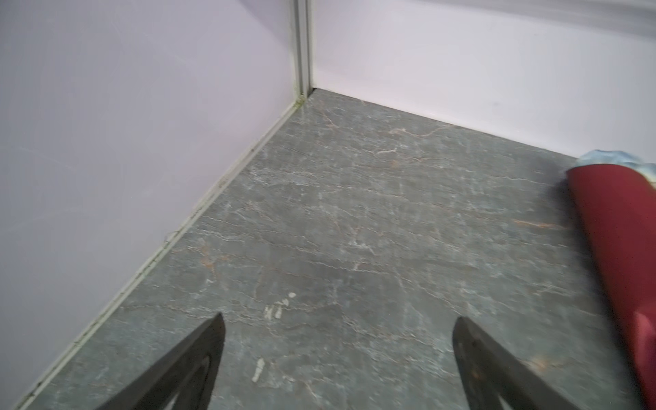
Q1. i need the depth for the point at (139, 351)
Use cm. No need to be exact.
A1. ~22cm

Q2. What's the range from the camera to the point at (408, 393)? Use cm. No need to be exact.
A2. ~21cm

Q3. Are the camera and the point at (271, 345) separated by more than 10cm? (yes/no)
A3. yes

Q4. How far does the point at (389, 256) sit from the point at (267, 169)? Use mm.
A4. ~224mm

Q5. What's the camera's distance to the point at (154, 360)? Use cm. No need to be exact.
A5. ~22cm

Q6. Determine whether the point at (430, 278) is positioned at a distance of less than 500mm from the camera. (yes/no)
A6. yes

